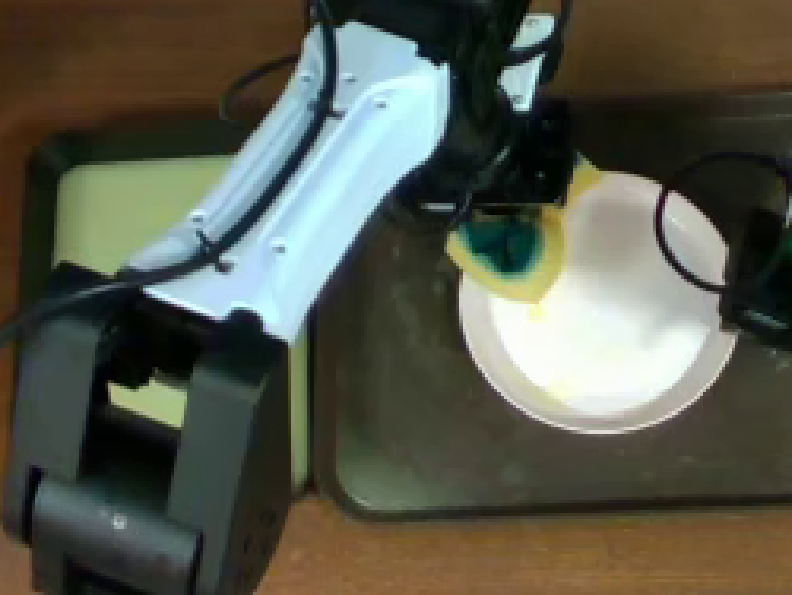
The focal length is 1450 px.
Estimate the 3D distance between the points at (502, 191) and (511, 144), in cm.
3.5
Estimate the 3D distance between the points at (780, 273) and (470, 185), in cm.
19.1
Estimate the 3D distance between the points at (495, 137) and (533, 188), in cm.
5.2
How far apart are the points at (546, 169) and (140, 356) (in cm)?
31.7
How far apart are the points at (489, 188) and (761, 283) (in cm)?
17.1
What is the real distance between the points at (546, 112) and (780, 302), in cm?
17.7
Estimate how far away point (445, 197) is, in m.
0.819
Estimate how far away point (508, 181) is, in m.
0.808
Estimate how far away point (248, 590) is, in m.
0.559
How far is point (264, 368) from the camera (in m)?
0.497
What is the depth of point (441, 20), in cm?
63.9
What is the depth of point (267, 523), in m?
0.553
